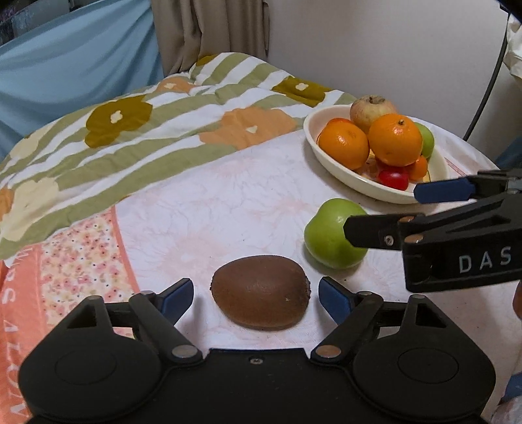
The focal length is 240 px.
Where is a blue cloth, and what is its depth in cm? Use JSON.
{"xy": [98, 52], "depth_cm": 79.2}
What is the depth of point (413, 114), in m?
0.757
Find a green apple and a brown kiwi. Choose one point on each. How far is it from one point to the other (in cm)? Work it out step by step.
Green apple: pixel (327, 243), depth ≈ 16.3 cm
Brown kiwi: pixel (263, 292), depth ≈ 14.3 cm
Gap in the image plane ≈ 5.2 cm
Depth gap = 16.3 − 14.3 = 2.0 cm
Distance = √(gap in the image plane² + depth gap²) = √(5.2² + 2.0²) = 5.6 cm
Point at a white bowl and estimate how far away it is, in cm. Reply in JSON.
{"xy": [316, 121], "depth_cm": 29.0}
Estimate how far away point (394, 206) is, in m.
0.230
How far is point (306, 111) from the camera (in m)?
0.713
